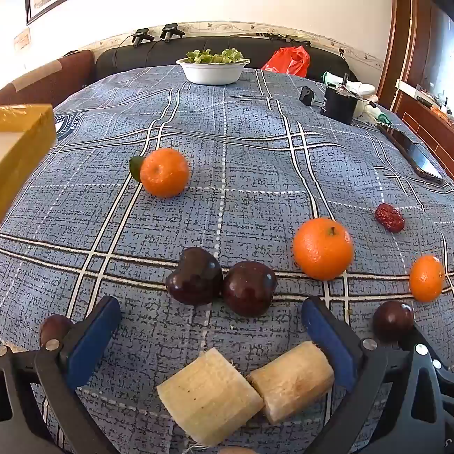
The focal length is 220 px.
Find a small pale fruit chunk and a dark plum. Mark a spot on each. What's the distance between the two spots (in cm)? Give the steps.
Small pale fruit chunk: at (300, 375), depth: about 6.7 cm
Dark plum: at (195, 283), depth: about 10.0 cm
Difference across the image: about 5.5 cm
Depth difference = 10.0 - 6.7 = 3.3 cm
Straight-line distance = sqrt(difference across the image^2 + depth difference^2) = sqrt(5.5^2 + 3.3^2) = 6.4 cm
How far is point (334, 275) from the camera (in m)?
0.109
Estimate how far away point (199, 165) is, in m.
0.180
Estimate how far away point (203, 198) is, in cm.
16.2
